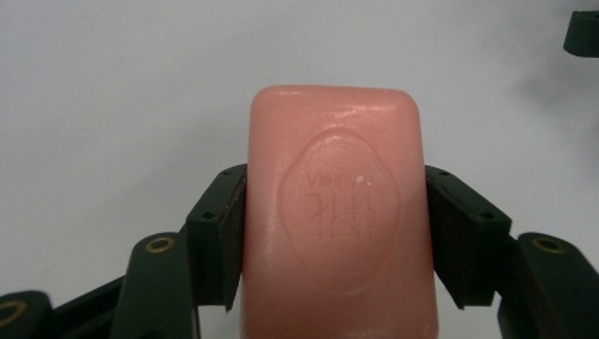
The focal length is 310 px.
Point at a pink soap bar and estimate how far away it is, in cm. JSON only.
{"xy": [339, 284], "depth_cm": 7.2}
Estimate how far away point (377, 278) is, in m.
0.073
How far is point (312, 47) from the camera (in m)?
0.198
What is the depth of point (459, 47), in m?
0.207
